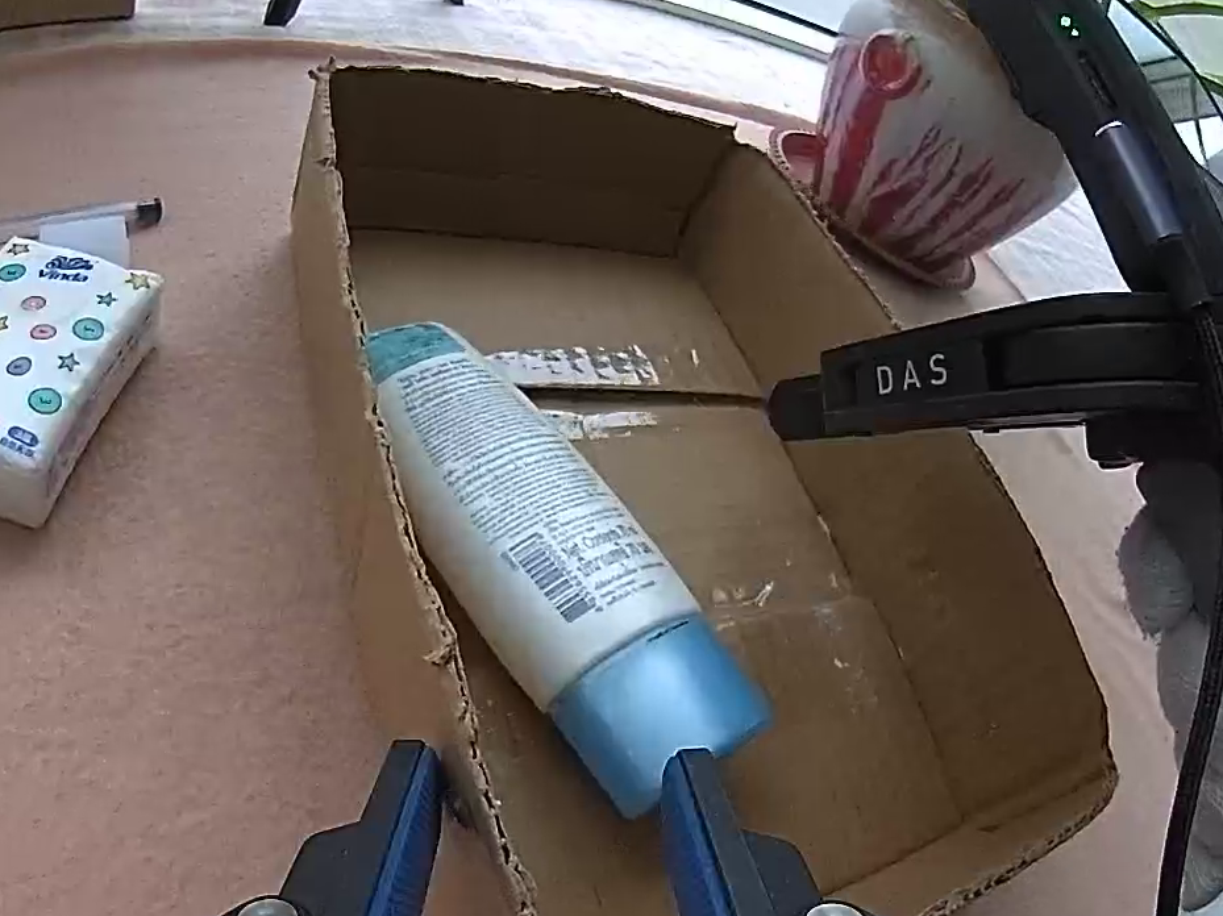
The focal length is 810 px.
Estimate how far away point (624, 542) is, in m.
0.178
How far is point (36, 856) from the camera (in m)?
0.133
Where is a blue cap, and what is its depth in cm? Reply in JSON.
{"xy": [674, 690], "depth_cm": 16.4}
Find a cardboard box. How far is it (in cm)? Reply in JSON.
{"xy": [608, 245], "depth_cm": 30.3}
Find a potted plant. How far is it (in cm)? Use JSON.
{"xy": [923, 161], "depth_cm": 34.3}
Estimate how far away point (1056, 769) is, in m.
0.184
